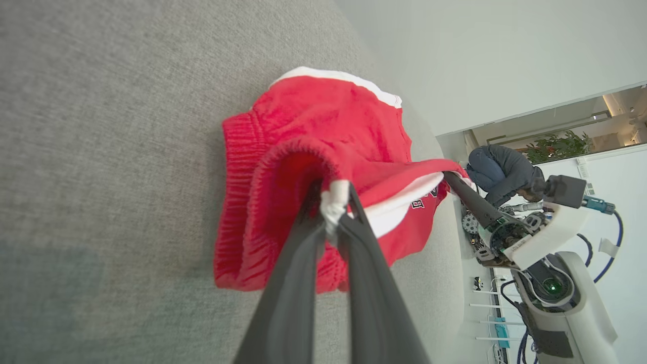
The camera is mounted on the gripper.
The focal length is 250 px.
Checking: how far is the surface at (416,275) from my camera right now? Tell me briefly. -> The camera is 12.5 in from the surface at (416,275).
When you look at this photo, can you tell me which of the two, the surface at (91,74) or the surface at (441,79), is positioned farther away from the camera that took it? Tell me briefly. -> The surface at (441,79) is deeper.
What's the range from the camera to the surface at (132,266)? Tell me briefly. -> It's about 3.8 in away.
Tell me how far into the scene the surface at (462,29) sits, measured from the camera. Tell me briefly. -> It's roughly 25.7 in from the lens.
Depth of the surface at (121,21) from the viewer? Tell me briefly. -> The surface at (121,21) sits about 4.2 in away.
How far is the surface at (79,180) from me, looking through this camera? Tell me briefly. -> 3.4 in from the camera.
